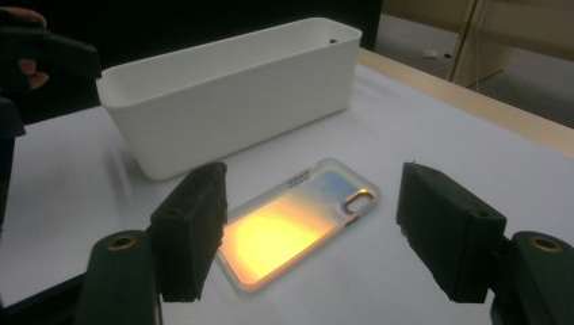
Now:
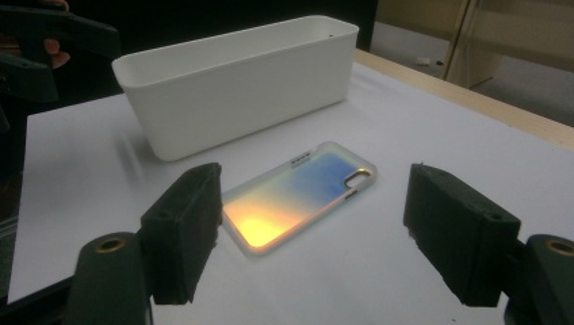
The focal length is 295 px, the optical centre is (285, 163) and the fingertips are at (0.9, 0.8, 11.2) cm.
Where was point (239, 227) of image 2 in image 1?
[230, 260]
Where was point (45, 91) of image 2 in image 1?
[9, 126]
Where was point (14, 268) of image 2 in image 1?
out of view
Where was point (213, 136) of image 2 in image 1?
[205, 153]
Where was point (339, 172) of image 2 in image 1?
[339, 194]
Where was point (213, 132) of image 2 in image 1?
[204, 148]
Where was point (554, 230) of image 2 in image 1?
out of view
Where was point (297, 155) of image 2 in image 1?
[295, 173]
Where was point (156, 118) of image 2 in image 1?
[142, 138]
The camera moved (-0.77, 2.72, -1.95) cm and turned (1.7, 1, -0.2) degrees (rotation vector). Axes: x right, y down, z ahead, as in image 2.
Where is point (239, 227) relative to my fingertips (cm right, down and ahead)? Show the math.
Same point in image 1: (230, 260)
Lens distortion: small
With the camera's turn undone = (230, 260) rotated by (-1.7, -1, 0.2) degrees = (224, 270)
Disparity in y = 270 − 227 = 43 px
Pixels from centre = 270 − 163 = 107 px
Depth = (focal length × move down − pixels from centre × move ahead) ÷ disparity = (295 × 2.72 − 107 × (-1.95)) ÷ 43 = (802.4 − (-208.65)) ÷ 43 = 1011.05 ÷ 43 = 23.5 cm
Right of the camera = (x − centre x) × depth ÷ focal length = (239 − 285) × 23.5 ÷ 295 = -3.7 cm
Down from the camera = (y − centre y) × depth ÷ focal length = (227 − 163) × 23.5 ÷ 295 = 5.1 cm
From the fingertips = (right, down, depth) − fingertips = (-3.7, 5.1, 23.5) − (0.9, 0.8, 11.2) = (-4.6, 4.3, 12.3) cm
Between the fingers? no
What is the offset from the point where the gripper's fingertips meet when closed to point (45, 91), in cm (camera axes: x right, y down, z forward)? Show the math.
Same point in image 1: (9, 126)
Lens distortion: small
With the camera's turn undone = (9, 126) rotated by (-1.7, -1, 0.2) degrees = (0, 133)
Disparity in x = 0 − 45 = -45 px
Pixels from centre = 0 − 285 = -285 px
Depth = (focal length × move right − pixels from centre × move ahead) ÷ disparity = (295 × (-0.77) − (-285) × (-1.95)) ÷ (-45) = (-227.15 − 555.75) ÷ (-45) = -782.9 ÷ (-45) = 17.4 cm
Right of the camera ≈ -14.4 cm
Down from the camera ≈ -4.3 cm
From the fingertips = (right, down, depth) − fingertips = (-14.4, -4.3, 17.4) − (0.9, 0.8, 11.2) = (-15.3, -5.1, 6.2) cm
Between the fingers? no
